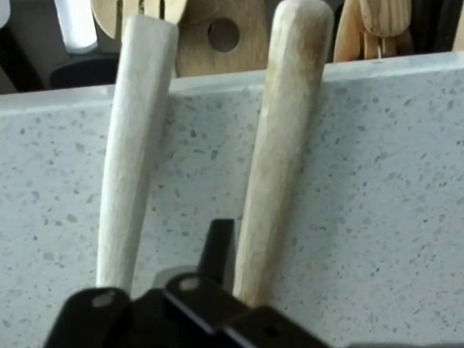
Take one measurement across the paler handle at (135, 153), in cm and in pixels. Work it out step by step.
Physical size ≈ 2.0 cm
Endpoints: (106, 148), (157, 157)
Apparent size = √((157 − 106)² + (157 − 148)²) = 52 px
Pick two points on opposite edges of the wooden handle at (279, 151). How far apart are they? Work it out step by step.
Physical size ≈ 2.1 cm
Endpoints: (254, 147), (302, 155)
Apparent size = √((302 − 254)² + (155 − 147)²) = 49 px
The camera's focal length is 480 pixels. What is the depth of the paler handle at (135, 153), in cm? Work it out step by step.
Depth = focal length × physical size / apparent size = 480 × 2.0 / 52 = 18.5 cm
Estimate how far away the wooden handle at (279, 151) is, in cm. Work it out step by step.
Depth = focal length × physical size / apparent size = 480 × 2.1 / 49 = 20.6 cm
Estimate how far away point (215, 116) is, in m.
0.20
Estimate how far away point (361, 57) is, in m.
0.30
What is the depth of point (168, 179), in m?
0.21
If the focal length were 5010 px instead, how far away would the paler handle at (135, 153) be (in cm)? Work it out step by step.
Depth = focal length × physical size / apparent size = 5010 × 2.0 / 52 = 192.7 cm
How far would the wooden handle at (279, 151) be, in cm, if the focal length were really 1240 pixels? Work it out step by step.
Depth = focal length × physical size / apparent size = 1240 × 2.1 / 49 = 53.1 cm
